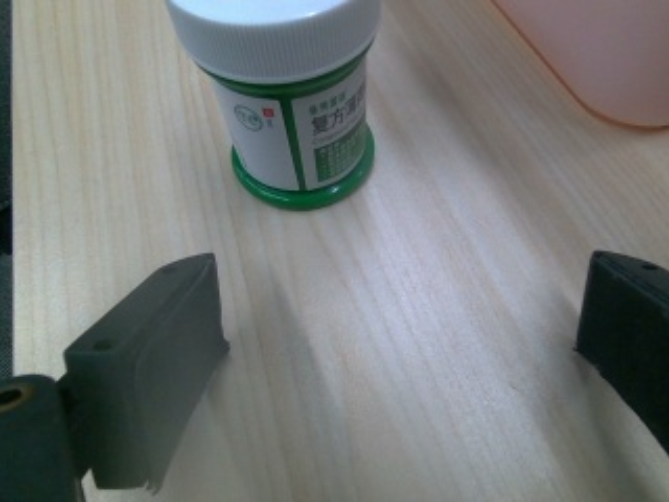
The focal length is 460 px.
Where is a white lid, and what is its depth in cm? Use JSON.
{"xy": [260, 40], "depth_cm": 7.3}
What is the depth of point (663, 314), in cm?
6.7
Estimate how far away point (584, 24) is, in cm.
12.1
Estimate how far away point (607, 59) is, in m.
0.12
